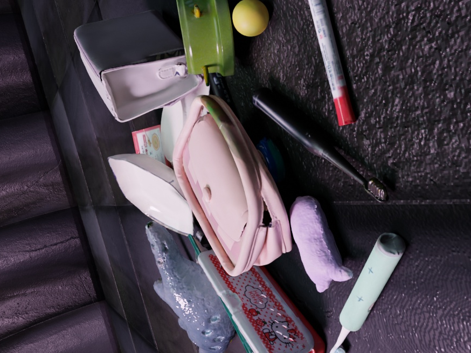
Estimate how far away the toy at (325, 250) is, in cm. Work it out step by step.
Endpoints: (297, 197), (337, 281)
Actual span ≈ 10.3 cm
Span in the image = √((337 - 297)² + (281 - 197)²) = 93 px
Focal length ≈ 490 px
Depth = focal length × actual span / span in the image = 490 × 10.3 / 93 = 54.3 cm
